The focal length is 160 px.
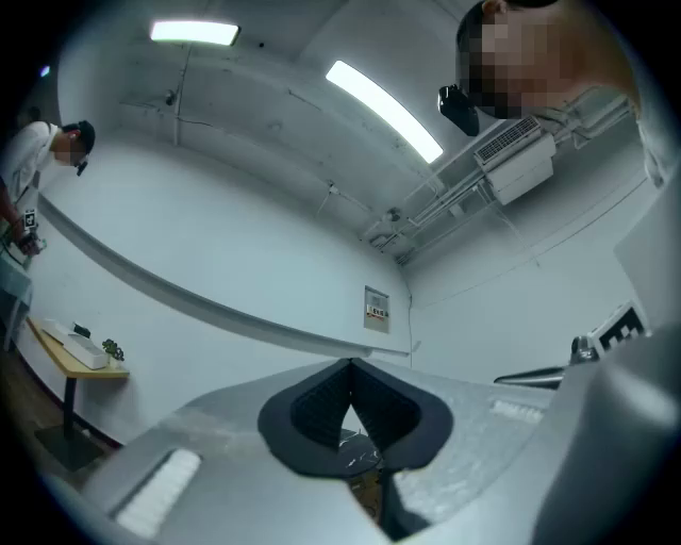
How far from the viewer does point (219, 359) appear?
0.95 m

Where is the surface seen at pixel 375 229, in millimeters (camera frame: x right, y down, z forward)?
(467, -637, 2194)

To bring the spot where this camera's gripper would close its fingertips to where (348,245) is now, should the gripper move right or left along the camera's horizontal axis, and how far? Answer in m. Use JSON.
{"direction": "right", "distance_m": 0.078}

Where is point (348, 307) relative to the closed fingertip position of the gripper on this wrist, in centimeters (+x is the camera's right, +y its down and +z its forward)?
(6.0, 28.5, 153.4)

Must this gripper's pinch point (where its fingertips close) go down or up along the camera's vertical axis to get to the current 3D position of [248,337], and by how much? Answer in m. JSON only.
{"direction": "down", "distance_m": 0.459}

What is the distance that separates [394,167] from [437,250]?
131.6cm

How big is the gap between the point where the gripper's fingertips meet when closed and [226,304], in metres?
1.27

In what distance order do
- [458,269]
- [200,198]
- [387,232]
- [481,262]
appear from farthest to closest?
[387,232], [458,269], [481,262], [200,198]

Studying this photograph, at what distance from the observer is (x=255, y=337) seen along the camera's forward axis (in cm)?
117.8

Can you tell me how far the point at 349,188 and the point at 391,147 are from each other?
0.72 m

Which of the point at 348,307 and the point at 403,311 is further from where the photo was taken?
the point at 403,311

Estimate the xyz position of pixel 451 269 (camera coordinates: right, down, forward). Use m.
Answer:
(1.462, -0.063, 1.904)

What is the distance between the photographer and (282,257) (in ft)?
4.82

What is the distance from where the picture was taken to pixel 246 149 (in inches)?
56.38

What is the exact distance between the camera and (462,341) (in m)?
1.48

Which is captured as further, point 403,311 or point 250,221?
point 403,311

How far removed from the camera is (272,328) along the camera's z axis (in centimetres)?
129.0

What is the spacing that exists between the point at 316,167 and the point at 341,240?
37.39 inches

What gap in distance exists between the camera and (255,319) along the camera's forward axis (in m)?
1.24

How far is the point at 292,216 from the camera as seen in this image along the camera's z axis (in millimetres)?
1758

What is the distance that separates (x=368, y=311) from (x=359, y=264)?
60.1 cm

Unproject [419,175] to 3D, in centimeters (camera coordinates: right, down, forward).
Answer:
(89.7, -114.9, 157.8)

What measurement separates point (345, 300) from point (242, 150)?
6.982 feet

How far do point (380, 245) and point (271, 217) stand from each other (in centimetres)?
155.3

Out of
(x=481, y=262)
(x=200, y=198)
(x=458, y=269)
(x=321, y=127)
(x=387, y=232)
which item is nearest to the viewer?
(x=200, y=198)

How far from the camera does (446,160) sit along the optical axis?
133.1cm
